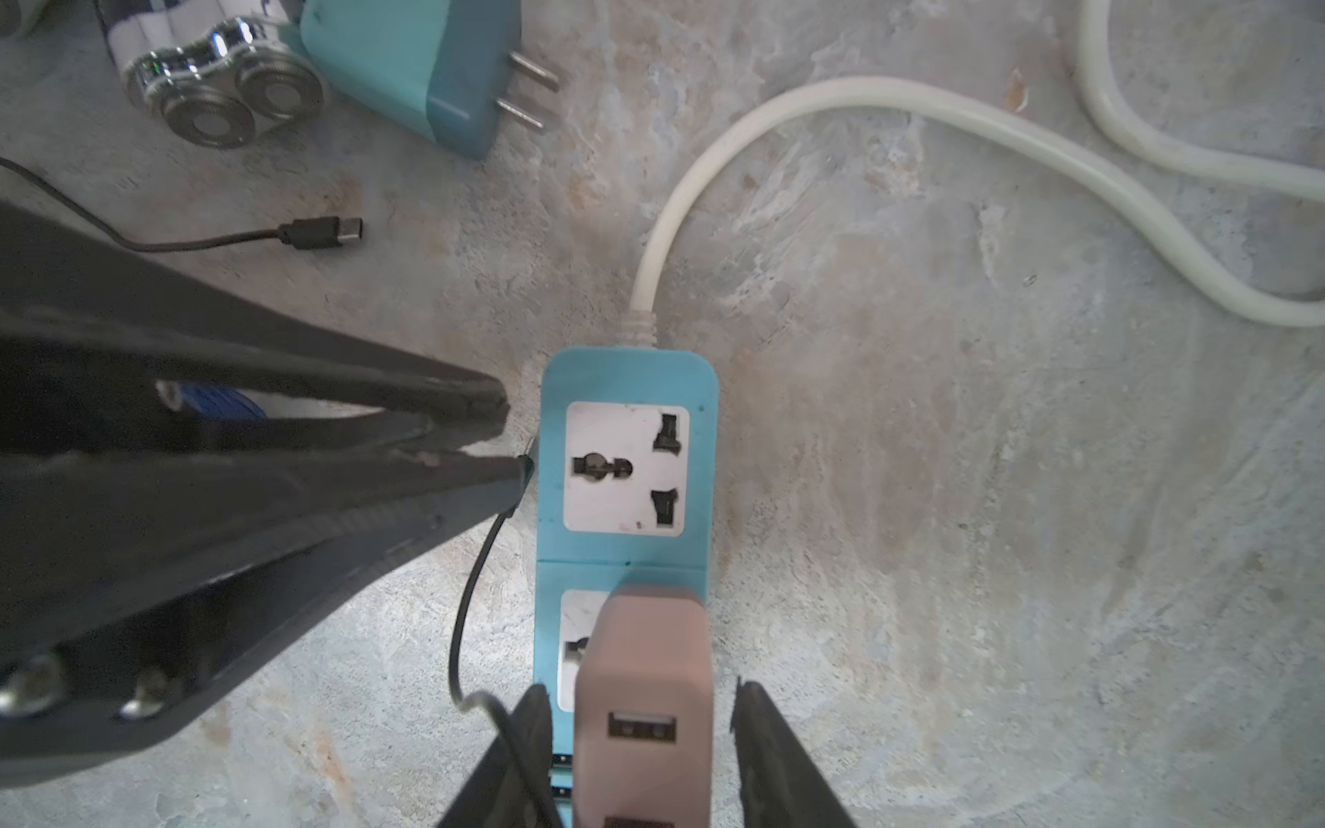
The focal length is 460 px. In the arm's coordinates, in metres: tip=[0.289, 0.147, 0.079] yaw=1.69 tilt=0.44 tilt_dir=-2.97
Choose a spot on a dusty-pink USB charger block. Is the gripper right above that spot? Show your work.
Dusty-pink USB charger block: pixel (646, 659)
Going straight down, the gripper lands at: (645, 704)
Gap right in the image ≈ 0.000 m
Gap up in the image ≈ 0.012 m
Image right, in the arm's axes = (cos(yaw), sin(yaw)) = (cos(1.69), sin(1.69)) = (-0.119, 0.993)
Image up, in the arm's axes = (-sin(yaw), cos(yaw)) = (-0.993, -0.119)
Move = gap right × image right + gap up × image up = 0.000 × (-0.119, 0.993) + 0.012 × (-0.993, -0.119) = (-0.012, -0.001) m
Target = tip + move = (0.289, 0.147) + (-0.012, -0.001) = (0.277, 0.146) m
Distance to move = √((-0.012)² + (-0.001)²) = 0.012 m
Lined up (within 0.02 m)? 0.012 < 0.02, so yes
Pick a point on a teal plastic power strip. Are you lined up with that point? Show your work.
Teal plastic power strip: pixel (626, 380)
Going straight down, the gripper lands at: (645, 704)
Gap right in the image ≈ -0.006 m
Gap up in the image ≈ 0.064 m
Image right, in the arm's axes = (cos(yaw), sin(yaw)) = (cos(1.69), sin(1.69)) = (-0.119, 0.993)
Image up, in the arm's axes = (-sin(yaw), cos(yaw)) = (-0.993, -0.119)
Move = gap right × image right + gap up × image up = -0.006 × (-0.119, 0.993) + 0.064 × (-0.993, -0.119) = (-0.063, -0.014) m
Target = tip + move = (0.289, 0.147) + (-0.063, -0.014) = (0.226, 0.133) m
Distance to move = √((-0.063)² + (-0.014)²) = 0.065 m
Lined up (within 0.02 m)? 0.065 ≥ 0.02, so no
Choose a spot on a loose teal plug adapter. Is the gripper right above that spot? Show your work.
Loose teal plug adapter: pixel (423, 64)
Going straight down, the gripper lands at: (645, 704)
Gap right in the image ≈ -0.061 m
Gap up in the image ≈ 0.142 m
Image right, in the arm's axes = (cos(yaw), sin(yaw)) = (cos(1.69), sin(1.69)) = (-0.119, 0.993)
Image up, in the arm's axes = (-sin(yaw), cos(yaw)) = (-0.993, -0.119)
Move = gap right × image right + gap up × image up = -0.061 × (-0.119, 0.993) + 0.142 × (-0.993, -0.119) = (-0.134, -0.077) m
Target = tip + move = (0.289, 0.147) + (-0.134, -0.077) = (0.155, 0.070) m
Distance to move = √((-0.134)² + (-0.077)²) = 0.155 m
Lined up (within 0.02 m)? 0.155 ≥ 0.02, so no
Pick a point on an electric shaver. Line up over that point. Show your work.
Electric shaver: pixel (208, 101)
Going straight down, the gripper lands at: (645, 704)
Gap right in the image ≈ -0.124 m
Gap up in the image ≈ 0.138 m
Image right, in the arm's axes = (cos(yaw), sin(yaw)) = (cos(1.69), sin(1.69)) = (-0.119, 0.993)
Image up, in the arm's axes = (-sin(yaw), cos(yaw)) = (-0.993, -0.119)
Move = gap right × image right + gap up × image up = -0.124 × (-0.119, 0.993) + 0.138 × (-0.993, -0.119) = (-0.122, -0.140) m
Target = tip + move = (0.289, 0.147) + (-0.122, -0.140) = (0.167, 0.007) m
Distance to move = √((-0.122)² + (-0.140)²) = 0.186 m
Lined up to begin with (within 0.02 m)? 0.186 ≥ 0.02, so no
